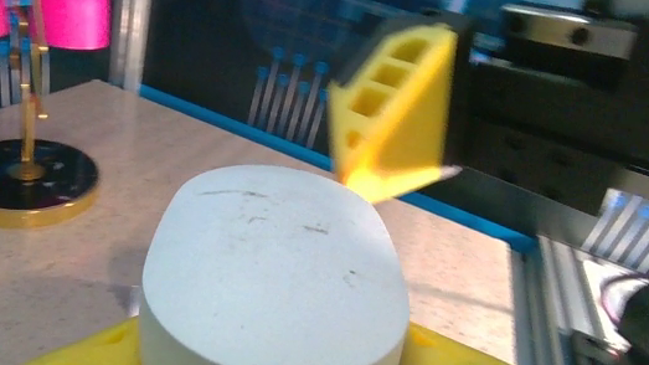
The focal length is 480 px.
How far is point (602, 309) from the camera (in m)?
0.565
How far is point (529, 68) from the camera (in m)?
0.166
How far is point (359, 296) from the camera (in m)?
0.071
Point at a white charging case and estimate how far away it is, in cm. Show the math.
Position in the image: (276, 308)
Opposite edges: (139, 317), (408, 317)
Apparent span = 408 − 139 = 269 px
True span ≈ 3.9 cm
Depth = focal length × true span ÷ apparent span = 480 × 3.9 ÷ 269 = 7.0 cm
